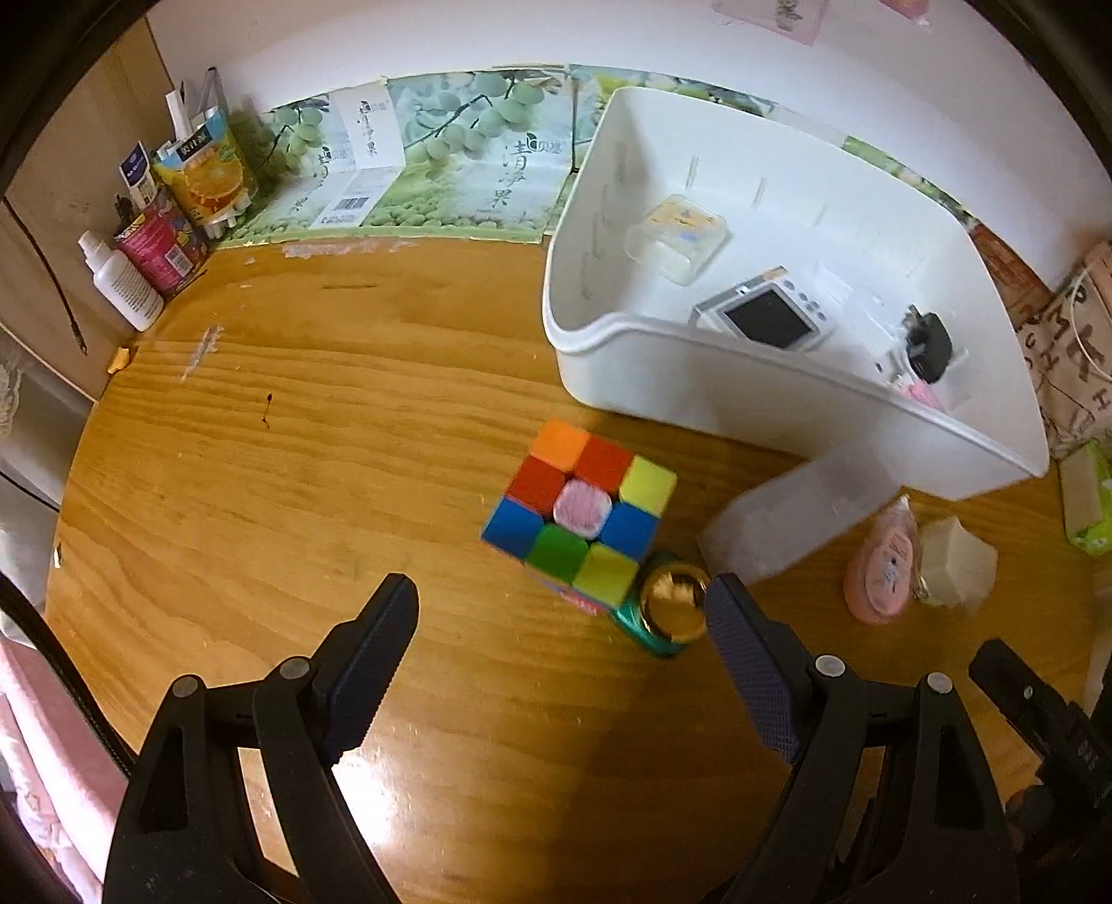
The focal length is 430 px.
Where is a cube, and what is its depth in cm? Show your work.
Location: (581, 515)
Opposite edges: (545, 583), (616, 443)
Apparent span = √((616 - 545)² + (583 - 443)²) = 157 px
Real span ≈ 5.6 cm
Depth = focal length × real span / apparent span = 430 × 5.6 / 157 = 15.3 cm
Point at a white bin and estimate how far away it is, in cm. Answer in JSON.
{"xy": [765, 411], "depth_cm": 17.1}
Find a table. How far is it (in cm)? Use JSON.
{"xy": [279, 487], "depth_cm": 20.4}
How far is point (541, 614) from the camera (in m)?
0.184
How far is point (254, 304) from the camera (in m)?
0.255
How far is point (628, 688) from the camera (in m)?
0.172
